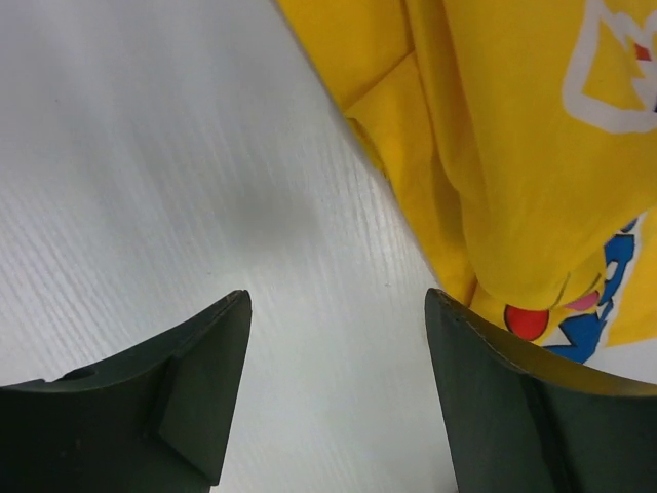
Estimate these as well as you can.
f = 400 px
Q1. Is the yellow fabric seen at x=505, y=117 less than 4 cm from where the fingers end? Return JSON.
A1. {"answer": false}

